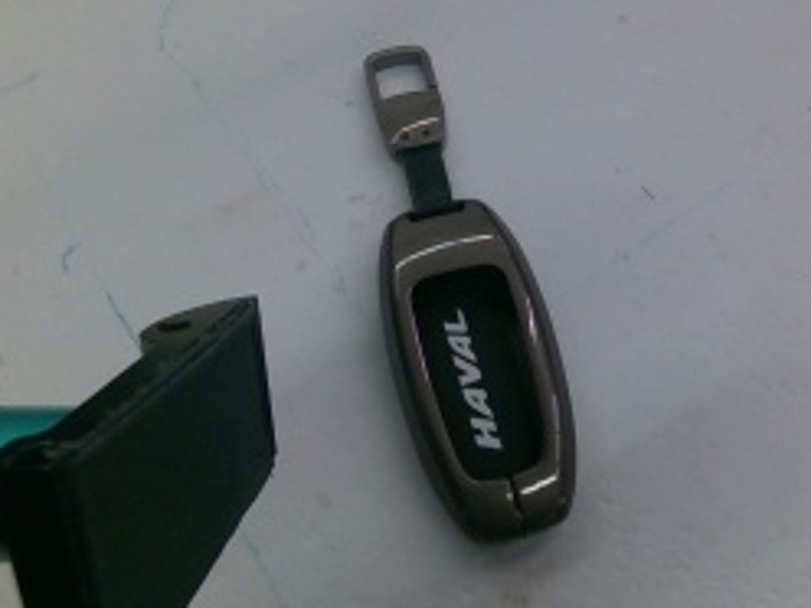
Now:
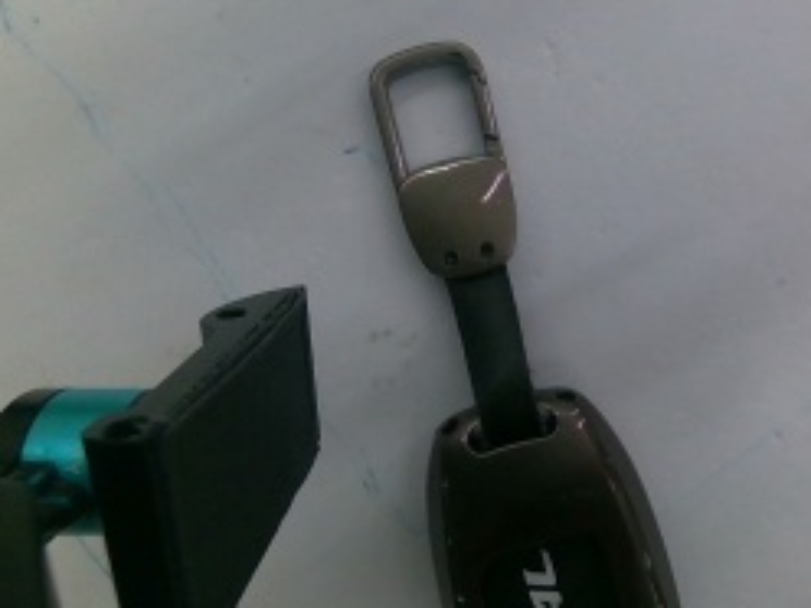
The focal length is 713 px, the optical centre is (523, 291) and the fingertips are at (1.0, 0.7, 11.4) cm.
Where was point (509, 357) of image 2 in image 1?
[438, 187]
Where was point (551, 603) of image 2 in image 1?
[463, 344]
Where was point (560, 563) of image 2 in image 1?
[470, 315]
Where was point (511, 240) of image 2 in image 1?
[444, 140]
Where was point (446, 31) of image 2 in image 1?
[411, 46]
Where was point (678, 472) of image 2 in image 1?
[558, 282]
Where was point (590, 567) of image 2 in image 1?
[487, 293]
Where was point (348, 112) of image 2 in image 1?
[350, 83]
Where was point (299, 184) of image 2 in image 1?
[316, 118]
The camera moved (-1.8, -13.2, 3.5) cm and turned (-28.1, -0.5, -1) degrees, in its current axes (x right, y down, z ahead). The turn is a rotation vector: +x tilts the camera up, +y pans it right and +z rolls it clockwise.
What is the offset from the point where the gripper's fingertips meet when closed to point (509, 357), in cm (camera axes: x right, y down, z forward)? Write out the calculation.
Match in image 1: (438, 187)
Lens distortion: small
Corrected for the turn = (438, 187) rotated by (28.1, 0.5, 1) degrees = (431, -236)
Parallax in y = -236 - 357 = -593 px
Pixels from centre = -236 - 291 = -527 px
Depth = (focal length · move down - pixels from centre · move ahead) / parallax = (713 · (-13.2) - (-527) · 3.5) / (-593) = (-9411.6 - (-1844.5)) / (-593) = -7567.1 / (-593) = 12.8 cm
Right of the camera = (x - centre x) · depth / focal length = (509 - 523) · 12.8 / 713 = -0.3 cm
Down from the camera = (y - centre y) · depth / focal length = (357 - 291) · 12.8 / 713 = 1.2 cm
From the fingertips = (right, down, depth) - fingertips = (-0.3, 1.2, 12.8) - (1.0, 0.7, 11.4) = (-1.3, 0.5, 1.4) cm
Between the fingers? maybe
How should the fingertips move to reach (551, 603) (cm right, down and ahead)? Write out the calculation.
Match in image 1: (463, 344)
Lens distortion: small
Corrected for the turn = (463, 344) rotated by (28.1, 0.5, 1) degrees = (467, -25)
Parallax in y = -25 - 603 = -628 px
Pixels from centre = -25 - 291 = -316 px
Depth = (focal length · move down - pixels from centre · move ahead) / parallax = (713 · (-13.2) - (-316) · 3.5) / (-628) = (-9411.6 - (-1106)) / (-628) = -8305.6 / (-628) = 13.2 cm
Right of the camera = (x - centre x) · depth / focal length = (551 - 523) · 13.2 / 713 = 0.5 cm
Down from the camera = (y - centre y) · depth / focal length = (603 - 291) · 13.2 / 713 = 5.8 cm
From the fingertips = (right, down, depth) - fingertips = (0.5, 5.8, 13.2) - (1.0, 0.7, 11.4) = (-0.5, 5.1, 1.8) cm
Between the fingers? no
